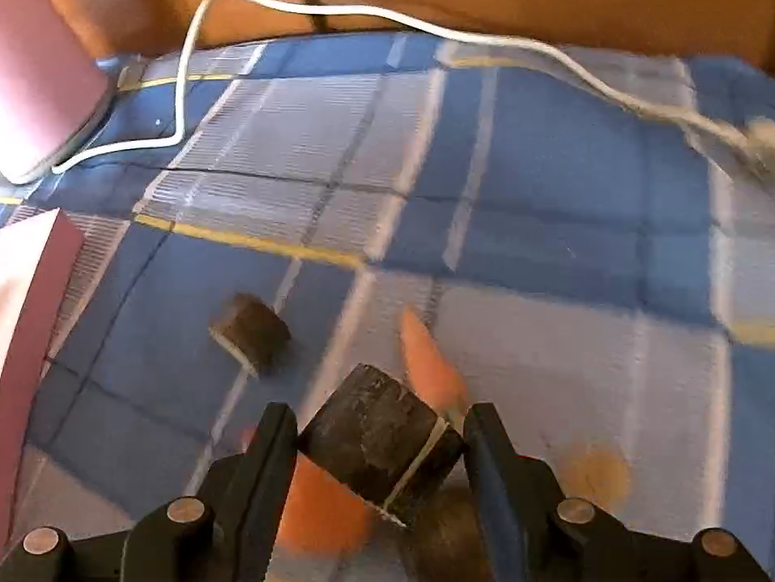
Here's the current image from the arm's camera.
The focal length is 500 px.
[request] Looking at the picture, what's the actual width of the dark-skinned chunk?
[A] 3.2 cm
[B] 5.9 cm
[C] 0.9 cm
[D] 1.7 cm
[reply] [A] 3.2 cm
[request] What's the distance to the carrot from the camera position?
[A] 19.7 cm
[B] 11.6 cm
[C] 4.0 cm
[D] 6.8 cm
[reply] [A] 19.7 cm
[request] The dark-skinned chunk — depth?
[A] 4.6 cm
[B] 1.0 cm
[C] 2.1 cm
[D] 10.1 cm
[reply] [D] 10.1 cm
